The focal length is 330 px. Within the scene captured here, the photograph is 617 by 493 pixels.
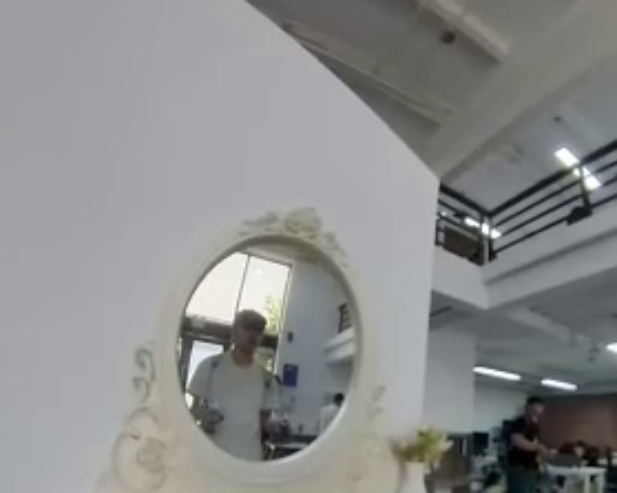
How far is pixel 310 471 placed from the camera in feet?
2.274

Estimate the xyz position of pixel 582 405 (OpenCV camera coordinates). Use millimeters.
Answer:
(4449, 2373, 3811)

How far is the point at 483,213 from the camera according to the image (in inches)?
137.39

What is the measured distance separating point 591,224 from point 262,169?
247.4 centimetres

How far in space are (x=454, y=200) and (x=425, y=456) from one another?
322.6 cm

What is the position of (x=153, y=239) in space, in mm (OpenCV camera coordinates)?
(-362, -29, 831)

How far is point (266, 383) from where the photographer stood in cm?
80.5

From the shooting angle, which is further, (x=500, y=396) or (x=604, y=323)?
(x=500, y=396)

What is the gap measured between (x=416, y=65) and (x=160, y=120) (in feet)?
14.934

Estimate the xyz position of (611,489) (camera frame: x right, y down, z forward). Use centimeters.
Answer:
(441.0, 337.9, 266.4)

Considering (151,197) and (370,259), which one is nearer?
(151,197)

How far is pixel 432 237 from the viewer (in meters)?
1.168

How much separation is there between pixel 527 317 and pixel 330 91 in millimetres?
3109

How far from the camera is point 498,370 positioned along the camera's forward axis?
12.512ft

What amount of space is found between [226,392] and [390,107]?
16.771 ft

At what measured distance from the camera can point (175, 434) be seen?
0.666 m

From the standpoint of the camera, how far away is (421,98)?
487.0 centimetres

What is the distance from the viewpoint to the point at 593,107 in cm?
379.6

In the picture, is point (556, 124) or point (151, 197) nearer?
point (151, 197)

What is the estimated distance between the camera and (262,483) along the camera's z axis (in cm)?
65.9

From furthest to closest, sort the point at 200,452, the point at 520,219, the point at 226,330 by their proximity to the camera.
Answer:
the point at 520,219 → the point at 226,330 → the point at 200,452

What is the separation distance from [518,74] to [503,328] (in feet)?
10.543

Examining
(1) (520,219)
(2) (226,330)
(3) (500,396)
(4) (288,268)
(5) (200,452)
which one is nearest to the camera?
(5) (200,452)
